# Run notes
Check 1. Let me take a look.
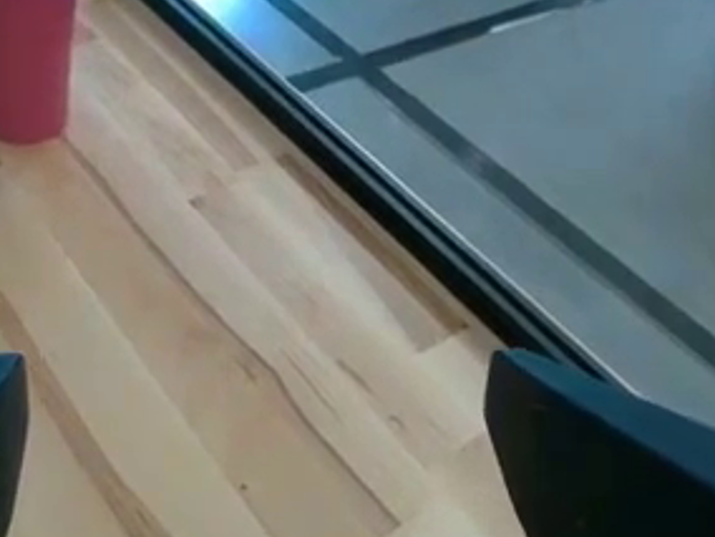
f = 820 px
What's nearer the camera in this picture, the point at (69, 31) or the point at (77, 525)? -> the point at (77, 525)
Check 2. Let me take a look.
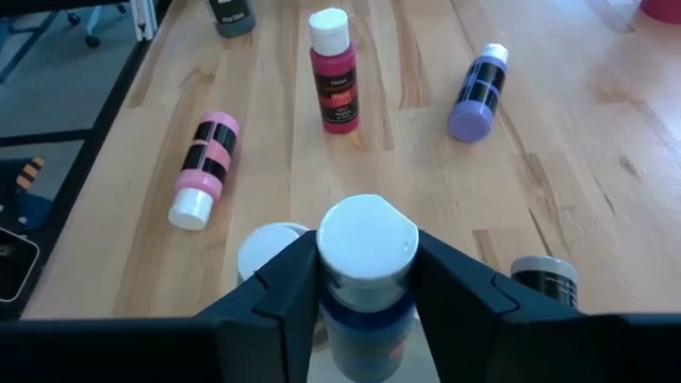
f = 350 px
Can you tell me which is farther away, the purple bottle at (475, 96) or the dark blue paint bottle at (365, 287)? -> the purple bottle
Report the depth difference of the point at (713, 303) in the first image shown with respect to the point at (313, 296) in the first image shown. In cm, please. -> about 137.8 cm
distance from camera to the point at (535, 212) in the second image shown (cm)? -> about 24.5 cm
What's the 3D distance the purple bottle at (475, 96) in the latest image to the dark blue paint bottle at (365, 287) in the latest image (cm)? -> about 23.0 cm
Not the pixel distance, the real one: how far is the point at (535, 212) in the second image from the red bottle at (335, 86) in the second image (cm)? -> about 17.2 cm
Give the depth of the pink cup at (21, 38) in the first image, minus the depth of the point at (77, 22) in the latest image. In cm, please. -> -183.4 cm
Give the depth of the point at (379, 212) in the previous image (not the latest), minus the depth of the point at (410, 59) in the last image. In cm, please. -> 17.2 cm
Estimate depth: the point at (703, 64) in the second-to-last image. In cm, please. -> about 253.4 cm
